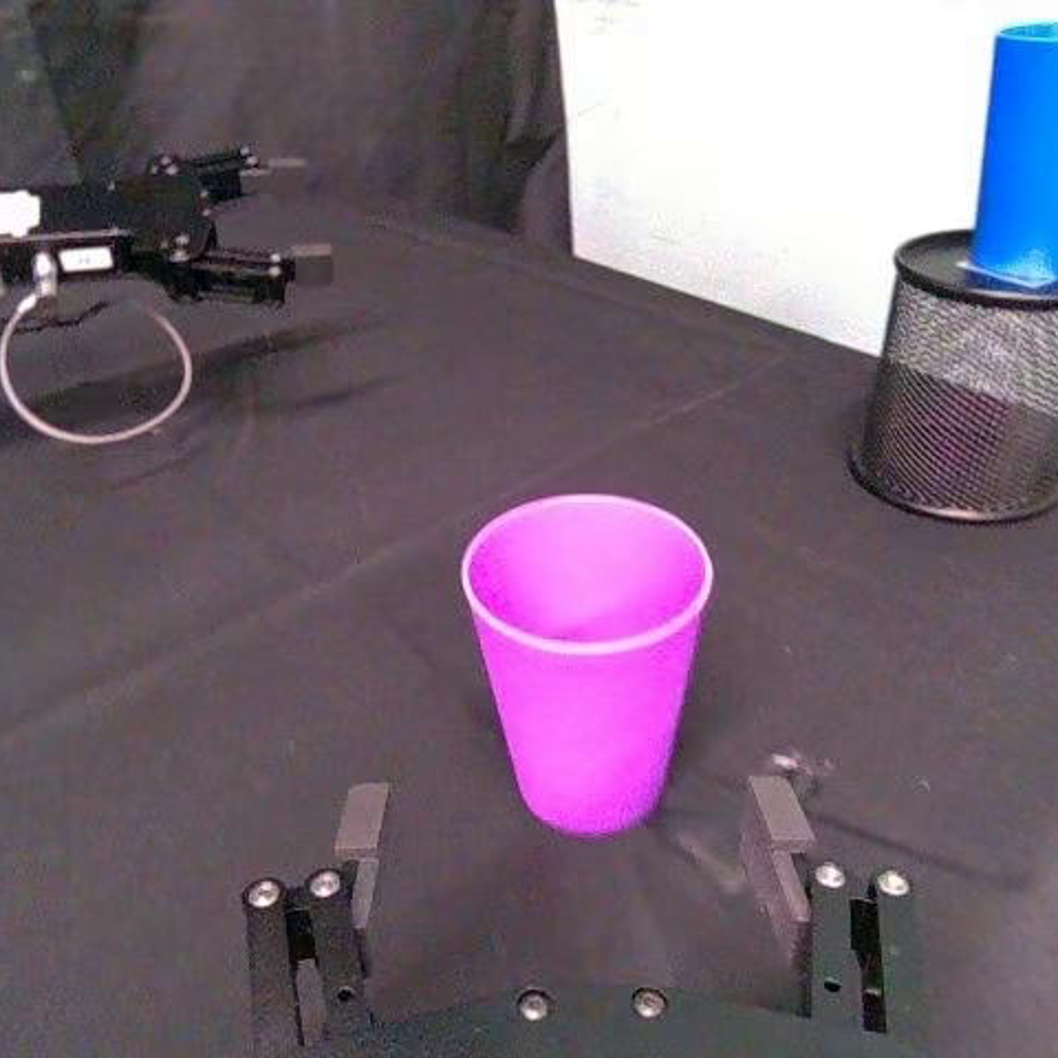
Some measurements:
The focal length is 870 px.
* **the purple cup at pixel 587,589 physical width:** 5.6 cm
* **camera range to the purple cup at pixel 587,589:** 25.9 cm
